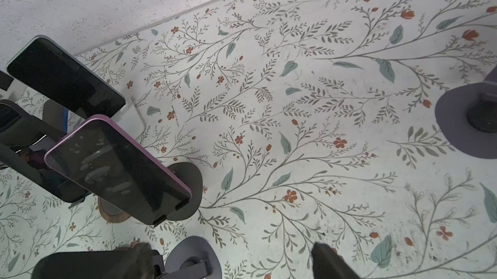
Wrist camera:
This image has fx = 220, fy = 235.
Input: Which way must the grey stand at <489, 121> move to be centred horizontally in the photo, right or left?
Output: Left
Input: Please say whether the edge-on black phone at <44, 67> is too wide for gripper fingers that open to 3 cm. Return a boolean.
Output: True
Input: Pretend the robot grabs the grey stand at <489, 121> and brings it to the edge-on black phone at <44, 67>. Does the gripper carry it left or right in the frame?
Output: Left
